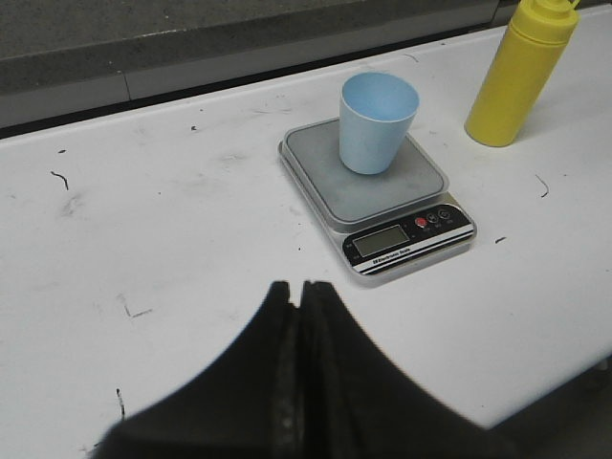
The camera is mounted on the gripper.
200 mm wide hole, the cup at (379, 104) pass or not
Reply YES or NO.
YES
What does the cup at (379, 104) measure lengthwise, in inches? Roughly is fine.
Approx. 4 in
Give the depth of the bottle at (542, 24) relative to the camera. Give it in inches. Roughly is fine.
Approx. 18 in
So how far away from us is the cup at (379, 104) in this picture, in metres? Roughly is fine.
Approx. 0.48 m
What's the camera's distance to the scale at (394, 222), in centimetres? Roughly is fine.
Approx. 47 cm
